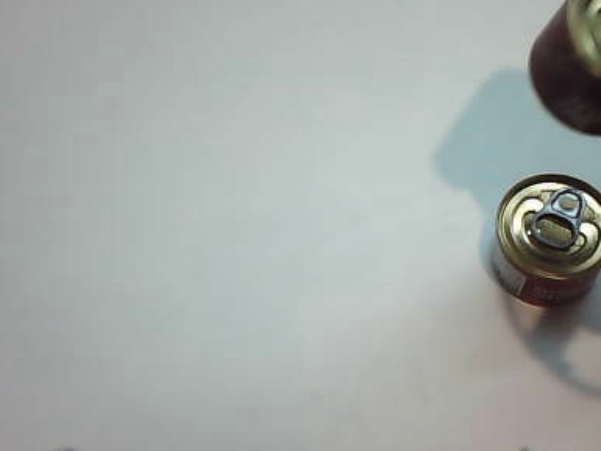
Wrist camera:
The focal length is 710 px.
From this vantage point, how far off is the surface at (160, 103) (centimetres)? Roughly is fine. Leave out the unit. 43
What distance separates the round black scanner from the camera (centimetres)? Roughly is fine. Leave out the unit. no round black scanner in this image
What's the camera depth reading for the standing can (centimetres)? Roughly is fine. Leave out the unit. 29
